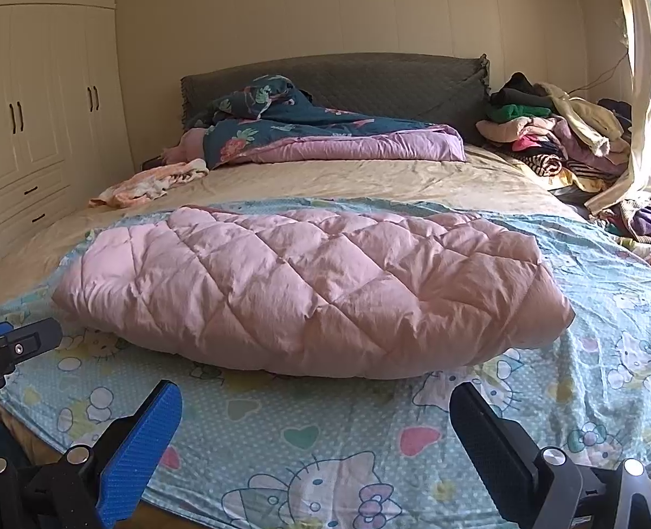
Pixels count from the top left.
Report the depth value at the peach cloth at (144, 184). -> 1.18 m
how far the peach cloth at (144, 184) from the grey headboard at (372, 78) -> 1.56 m
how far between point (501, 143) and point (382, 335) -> 1.87 m
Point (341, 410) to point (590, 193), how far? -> 1.89 m
